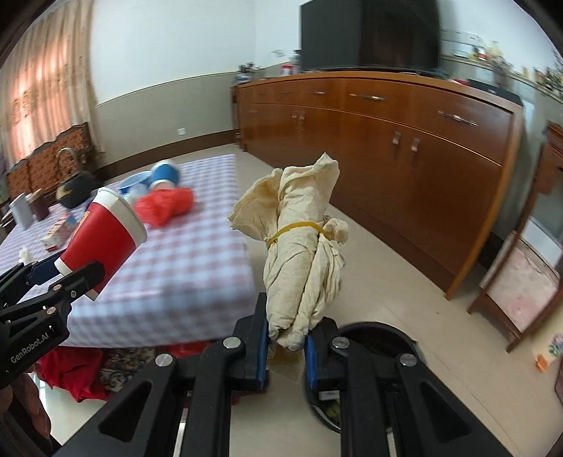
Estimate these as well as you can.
Work out how far pixel (435, 172) is from the camera's viewpoint.
A) 0.34 meters
B) 0.63 meters
C) 0.18 meters
D) 0.10 meters
B
Where along the depth axis is pixel (402, 114), counting from the camera?
A) 1.13 meters
B) 0.67 meters
B
What is the distance between the camera and pixel (108, 190)?
A) 0.28 meters
B) 0.55 meters
C) 0.07 meters
D) 0.14 meters
D
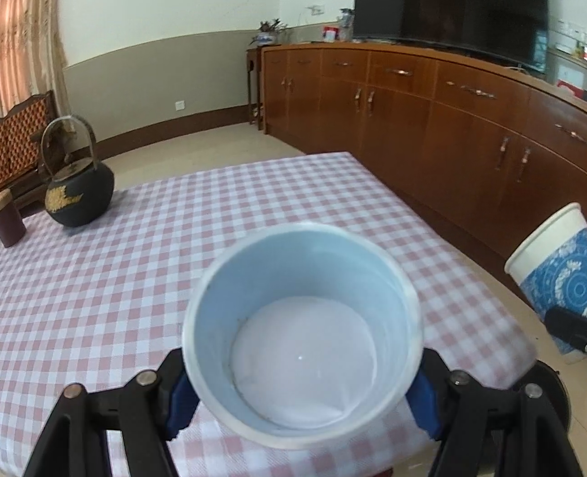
Work out how far pixel (207, 306) is from the camera's viewpoint.
A) 0.03 meters
B) 0.05 meters
C) 0.10 meters
C
Where along the depth axis is pixel (378, 249), counting from the camera?
A) 0.20 meters
B) 0.39 meters
C) 0.11 meters
C
What is the distance between the camera and pixel (266, 99)?
A) 2.04 meters
B) 4.12 meters
A
